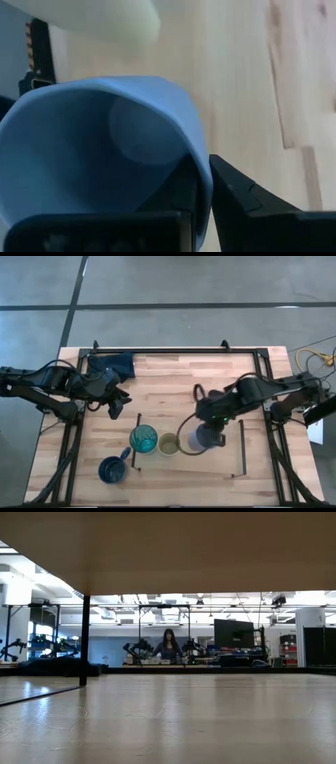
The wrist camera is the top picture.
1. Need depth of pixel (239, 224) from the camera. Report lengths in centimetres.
Its depth is about 6.1 centimetres.
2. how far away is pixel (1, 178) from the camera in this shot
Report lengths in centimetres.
It's 9.8 centimetres away.
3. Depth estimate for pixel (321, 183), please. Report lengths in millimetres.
322 millimetres, roughly.
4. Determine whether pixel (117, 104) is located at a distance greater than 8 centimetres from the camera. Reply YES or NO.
YES
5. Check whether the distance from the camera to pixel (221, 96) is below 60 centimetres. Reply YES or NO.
YES
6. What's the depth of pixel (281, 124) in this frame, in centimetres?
Roughly 33.4 centimetres.
